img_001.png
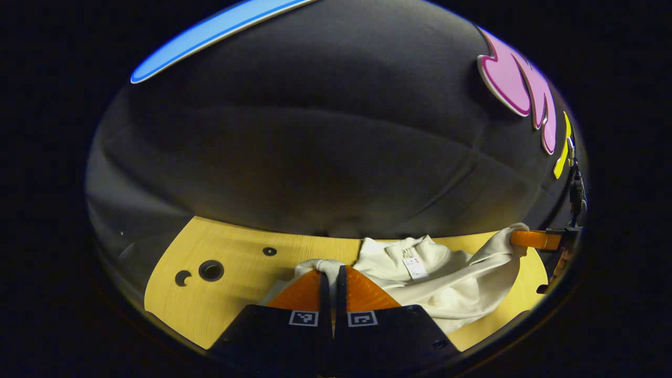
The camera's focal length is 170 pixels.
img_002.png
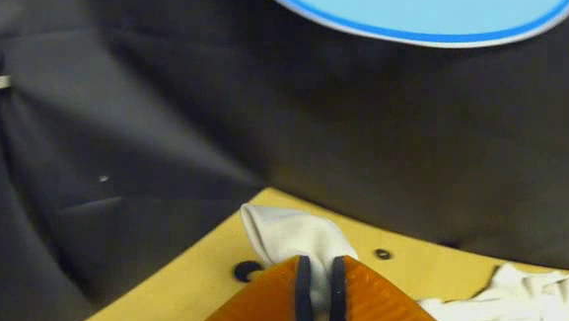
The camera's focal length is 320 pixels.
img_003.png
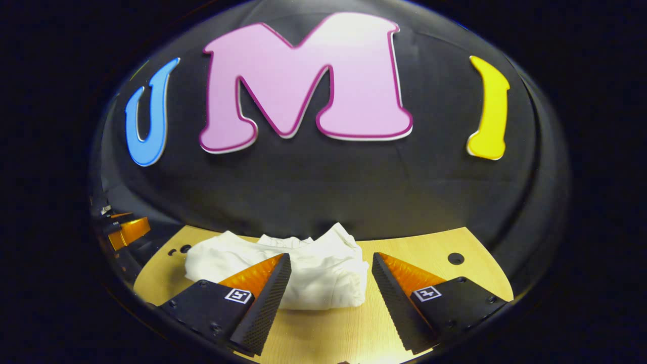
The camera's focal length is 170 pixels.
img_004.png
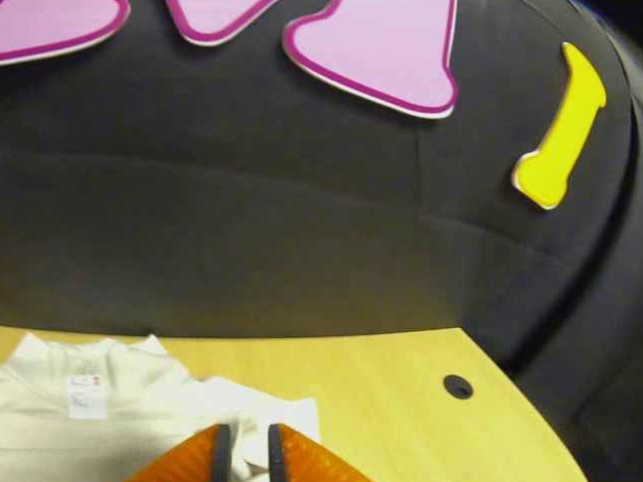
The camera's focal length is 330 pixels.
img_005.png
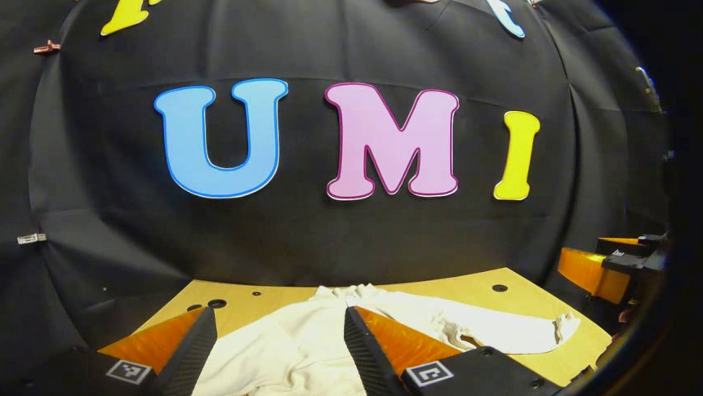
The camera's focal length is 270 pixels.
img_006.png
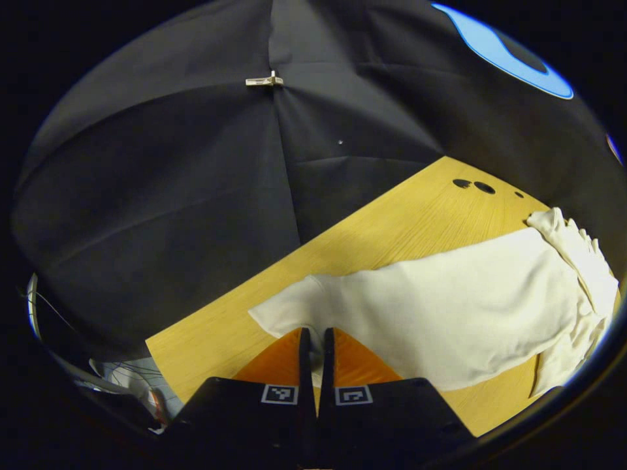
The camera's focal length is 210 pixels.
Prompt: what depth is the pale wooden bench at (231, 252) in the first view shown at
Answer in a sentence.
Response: The image puts the pale wooden bench at (231, 252) in the first view shown at a depth of 24.9 centimeters.

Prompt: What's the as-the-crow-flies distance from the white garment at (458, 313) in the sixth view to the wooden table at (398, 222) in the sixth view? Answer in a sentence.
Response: A straight line from the white garment at (458, 313) in the sixth view to the wooden table at (398, 222) in the sixth view would be 15.6 centimeters long.

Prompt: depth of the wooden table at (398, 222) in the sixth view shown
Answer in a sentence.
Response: The wooden table at (398, 222) in the sixth view shown appears at a camera distance of 26.4 centimeters.

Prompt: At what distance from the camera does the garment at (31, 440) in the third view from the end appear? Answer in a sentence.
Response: Seen from the camera, the garment at (31, 440) in the third view from the end lies at a depth of 13.2 centimeters.

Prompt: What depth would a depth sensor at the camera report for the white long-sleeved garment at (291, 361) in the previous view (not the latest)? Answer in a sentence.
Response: From where the picture was taken, the white long-sleeved garment at (291, 361) in the previous view (not the latest) is about 40.0 centimeters away.

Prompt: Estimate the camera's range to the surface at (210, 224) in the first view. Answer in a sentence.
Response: The surface at (210, 224) in the first view sits 29.3 centimeters from the camera.

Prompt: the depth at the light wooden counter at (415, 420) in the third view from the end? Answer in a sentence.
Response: The light wooden counter at (415, 420) in the third view from the end appears at a camera distance of 30.2 centimeters.

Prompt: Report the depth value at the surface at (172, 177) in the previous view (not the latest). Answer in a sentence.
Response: The distance from the camera to the surface at (172, 177) in the previous view (not the latest) is 55.2 centimeters.

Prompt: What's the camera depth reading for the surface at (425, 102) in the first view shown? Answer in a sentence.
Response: The surface at (425, 102) in the first view shown sits 11.6 centimeters from the camera.

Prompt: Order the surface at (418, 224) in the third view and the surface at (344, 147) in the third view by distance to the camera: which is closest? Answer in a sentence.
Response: Comparing the surface at (418, 224) in the third view with the surface at (344, 147) in the third view, the nearer to the camera is the surface at (344, 147) in the third view.

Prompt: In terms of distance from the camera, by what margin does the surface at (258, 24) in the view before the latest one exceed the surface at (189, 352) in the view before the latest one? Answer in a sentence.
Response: From the viewpoint, the surface at (258, 24) in the view before the latest one is farther than the surface at (189, 352) in the view before the latest one by approximately 43.6 centimeters.

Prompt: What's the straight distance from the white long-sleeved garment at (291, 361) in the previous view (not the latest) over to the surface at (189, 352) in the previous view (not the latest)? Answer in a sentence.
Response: The distance separating the white long-sleeved garment at (291, 361) in the previous view (not the latest) and the surface at (189, 352) in the previous view (not the latest) is roughly 42.0 centimeters.

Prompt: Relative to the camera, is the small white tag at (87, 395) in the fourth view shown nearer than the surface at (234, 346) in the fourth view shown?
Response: yes

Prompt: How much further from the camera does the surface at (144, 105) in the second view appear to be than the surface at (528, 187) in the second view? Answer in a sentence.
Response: Relative to the camera, the surface at (144, 105) in the second view is deeper than the surface at (528, 187) in the second view by 21.8 centimeters.

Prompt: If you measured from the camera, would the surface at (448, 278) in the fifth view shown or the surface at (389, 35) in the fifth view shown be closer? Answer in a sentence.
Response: Of the two, the surface at (448, 278) in the fifth view shown and the surface at (389, 35) in the fifth view shown, the one nearest the camera is the surface at (389, 35) in the fifth view shown.

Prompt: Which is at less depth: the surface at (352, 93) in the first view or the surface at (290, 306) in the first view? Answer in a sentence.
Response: Of the two, the surface at (352, 93) in the first view and the surface at (290, 306) in the first view, the one nearest the camera is the surface at (290, 306) in the first view.

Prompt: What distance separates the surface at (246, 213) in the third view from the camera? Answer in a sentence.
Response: The estimated depth of the surface at (246, 213) in the third view from the camera is 37.5 centimeters.

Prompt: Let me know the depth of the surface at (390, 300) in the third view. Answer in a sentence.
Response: The distance between the lens and the surface at (390, 300) in the third view is 7.7 centimeters.

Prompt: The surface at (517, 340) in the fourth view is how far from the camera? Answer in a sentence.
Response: The camera is separated from the surface at (517, 340) in the fourth view by 59.6 centimeters.

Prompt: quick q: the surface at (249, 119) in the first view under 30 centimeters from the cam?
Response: yes

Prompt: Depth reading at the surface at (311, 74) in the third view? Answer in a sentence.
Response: The depth at the surface at (311, 74) in the third view is 19.4 centimeters.

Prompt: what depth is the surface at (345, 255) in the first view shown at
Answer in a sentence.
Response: From where the picture was taken, the surface at (345, 255) in the first view shown is about 28.0 centimeters away.

